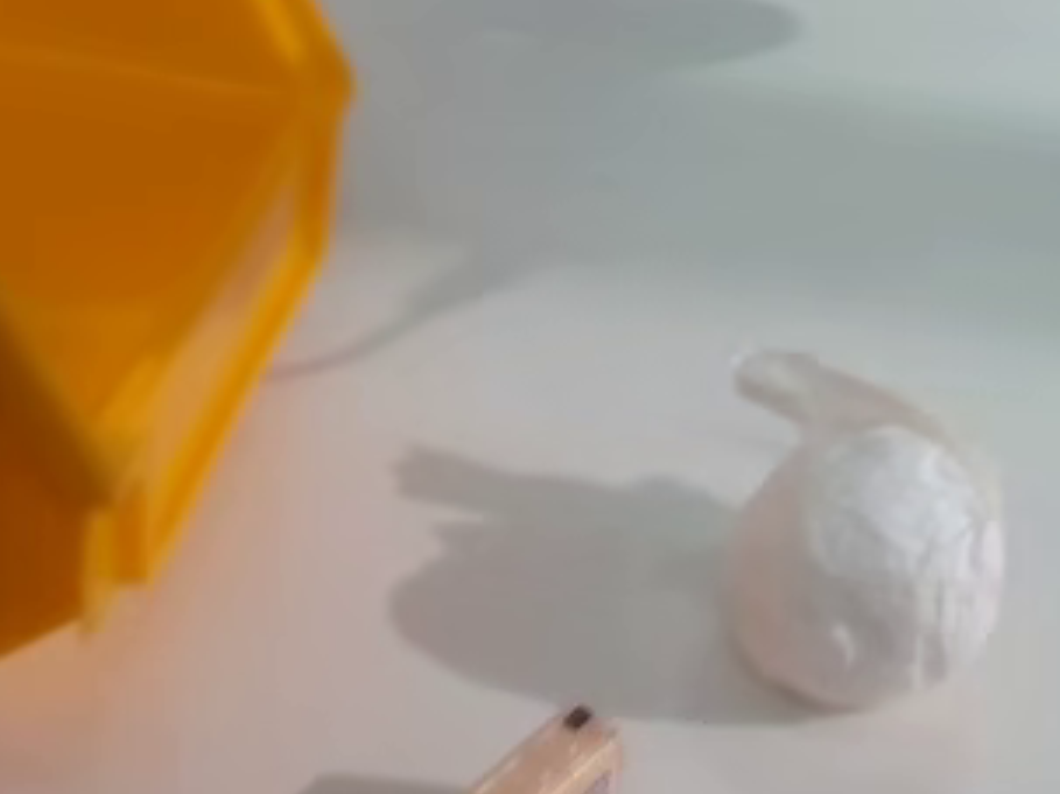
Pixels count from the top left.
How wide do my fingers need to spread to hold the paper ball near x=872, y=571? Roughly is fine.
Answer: 5 centimetres
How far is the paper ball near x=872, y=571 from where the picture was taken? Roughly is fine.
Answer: 36 centimetres
